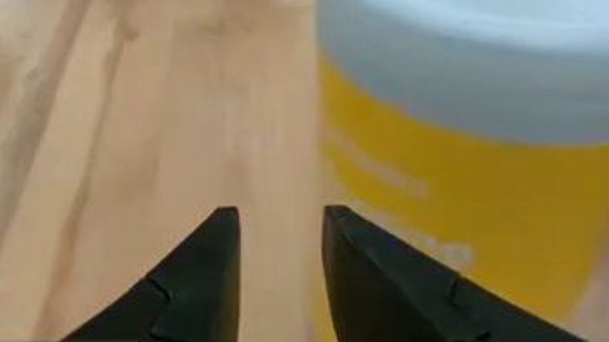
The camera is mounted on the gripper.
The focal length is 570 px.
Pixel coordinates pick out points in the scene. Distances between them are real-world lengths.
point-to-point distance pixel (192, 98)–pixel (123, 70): 0.077 m.
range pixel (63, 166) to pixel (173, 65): 0.135 m.
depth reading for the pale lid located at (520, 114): 0.133 m.
